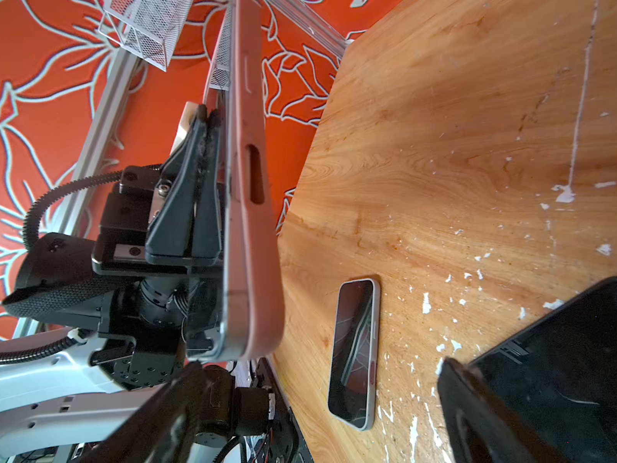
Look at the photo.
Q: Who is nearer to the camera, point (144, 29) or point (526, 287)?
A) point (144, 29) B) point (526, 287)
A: B)
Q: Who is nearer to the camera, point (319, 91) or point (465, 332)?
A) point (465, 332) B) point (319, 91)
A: A)
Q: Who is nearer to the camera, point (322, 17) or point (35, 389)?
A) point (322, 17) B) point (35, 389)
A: B)
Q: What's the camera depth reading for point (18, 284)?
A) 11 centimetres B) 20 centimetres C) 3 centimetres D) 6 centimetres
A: B)
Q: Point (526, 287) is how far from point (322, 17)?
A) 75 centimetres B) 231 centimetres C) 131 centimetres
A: A)
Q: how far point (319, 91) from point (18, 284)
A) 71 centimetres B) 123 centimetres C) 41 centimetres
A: A)
